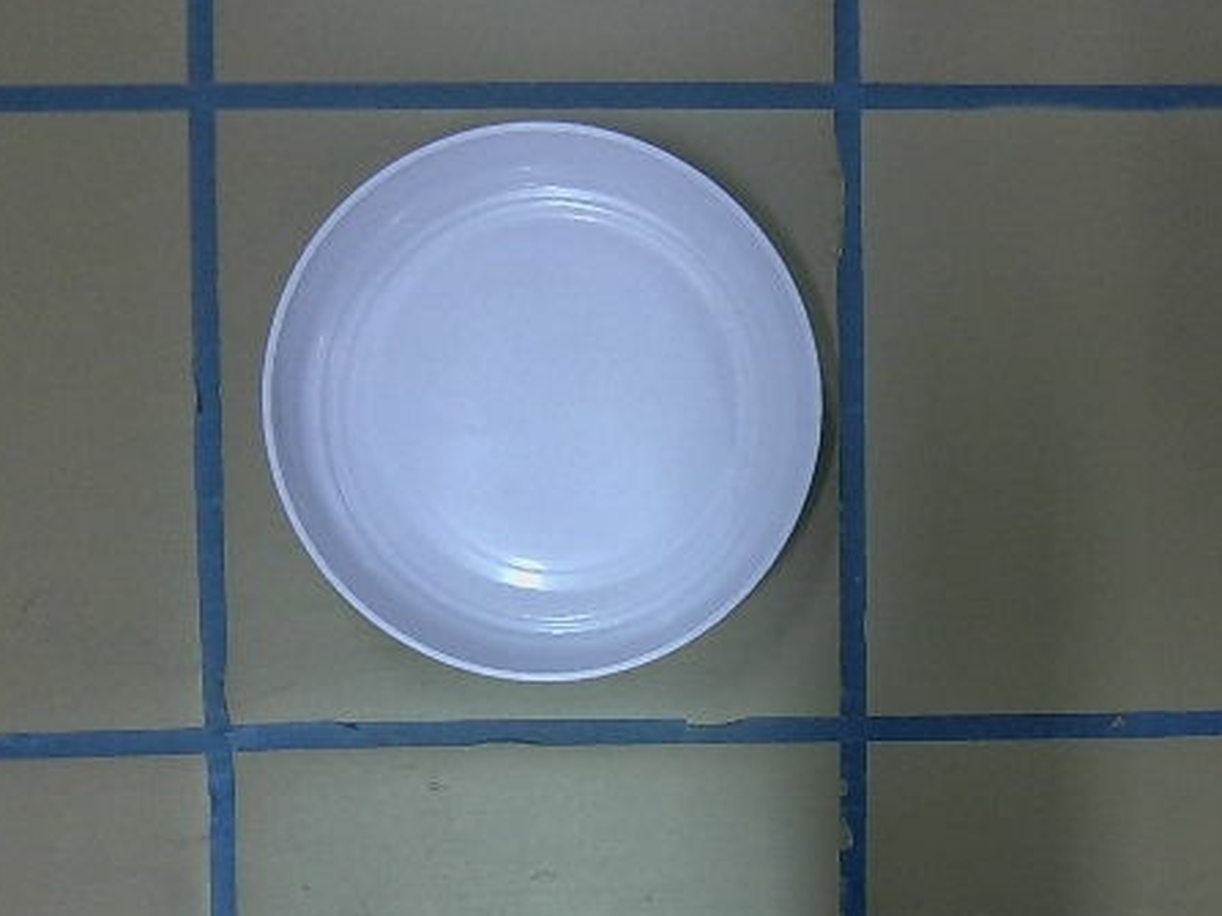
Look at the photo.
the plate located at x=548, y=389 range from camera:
477mm.
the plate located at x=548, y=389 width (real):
202mm.
